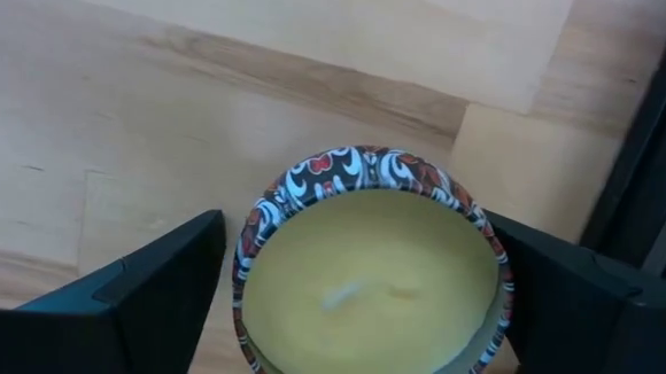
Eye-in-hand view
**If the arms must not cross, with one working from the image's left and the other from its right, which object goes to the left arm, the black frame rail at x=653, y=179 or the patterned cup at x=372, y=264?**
the patterned cup

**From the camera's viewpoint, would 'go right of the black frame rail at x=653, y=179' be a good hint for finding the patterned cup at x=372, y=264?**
no

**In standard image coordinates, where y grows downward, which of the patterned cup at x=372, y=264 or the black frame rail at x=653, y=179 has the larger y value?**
the patterned cup

